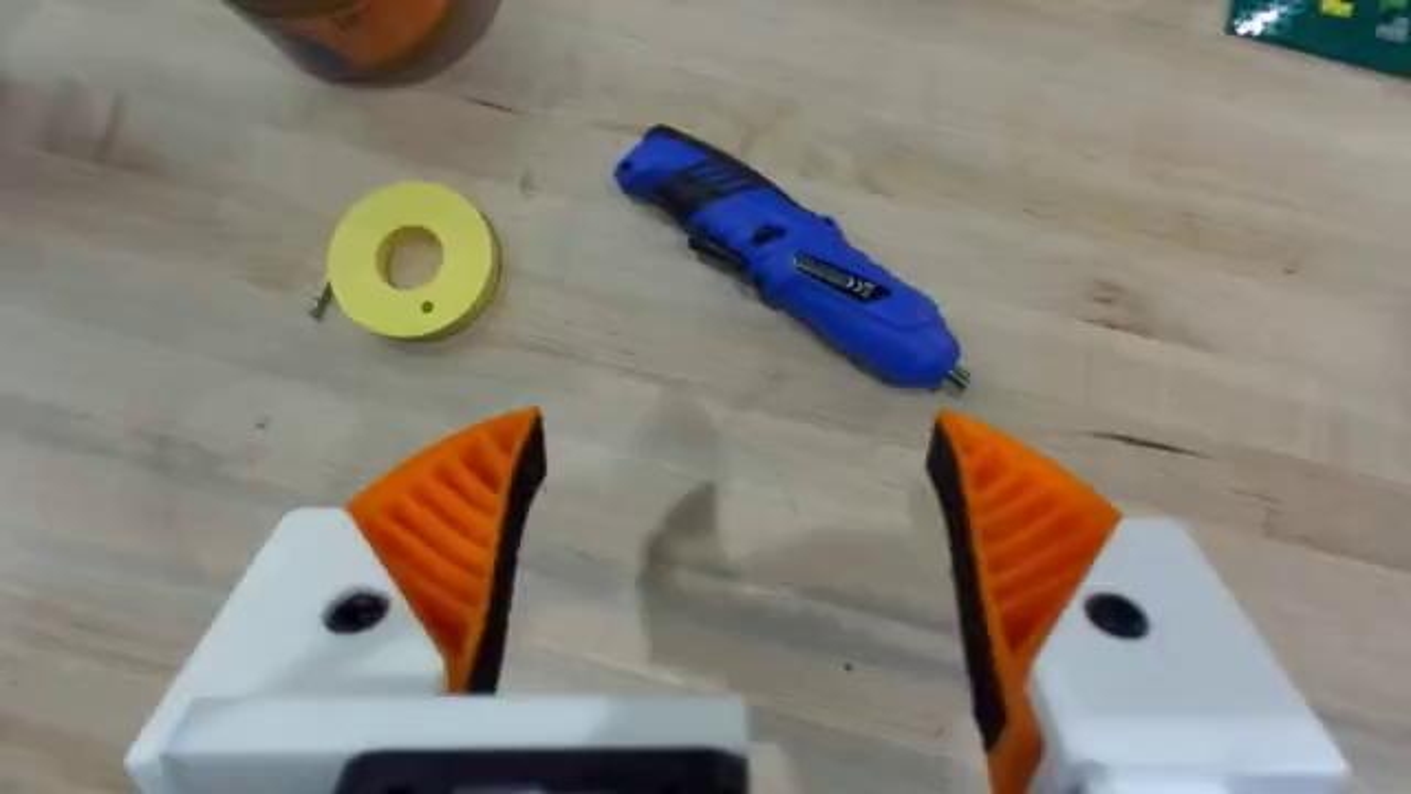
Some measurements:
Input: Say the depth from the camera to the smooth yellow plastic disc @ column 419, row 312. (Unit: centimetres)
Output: 43.4 centimetres from the camera.
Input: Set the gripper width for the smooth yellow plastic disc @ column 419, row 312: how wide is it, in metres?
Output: About 0.089 metres across.
